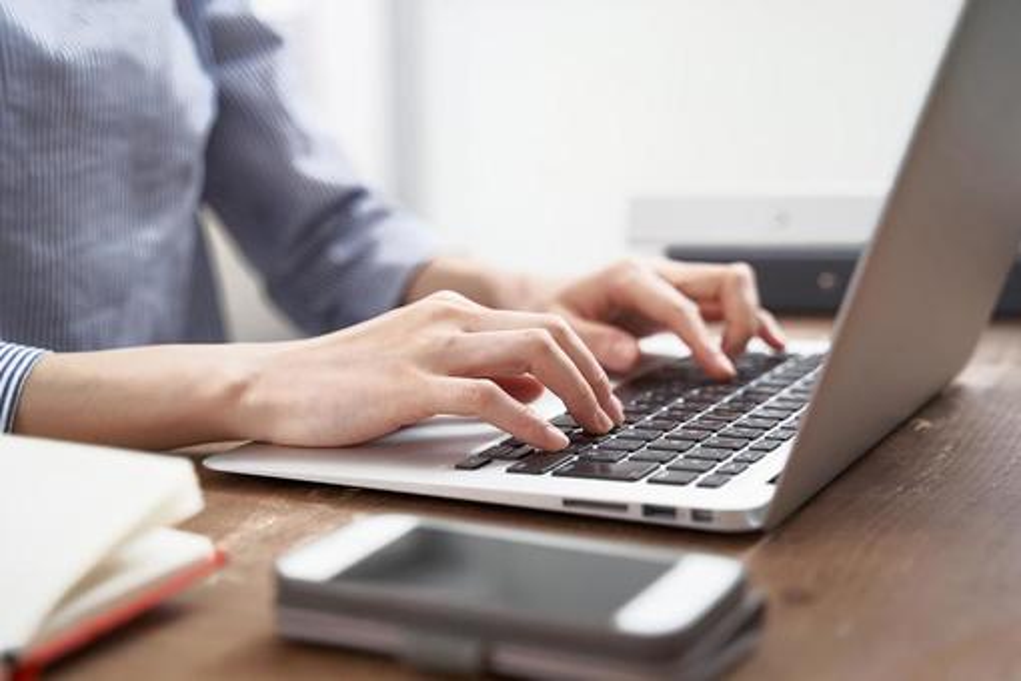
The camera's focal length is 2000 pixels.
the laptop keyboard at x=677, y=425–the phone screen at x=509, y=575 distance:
20.4 cm.
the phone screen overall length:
9.1 cm.
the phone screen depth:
55.6 cm.
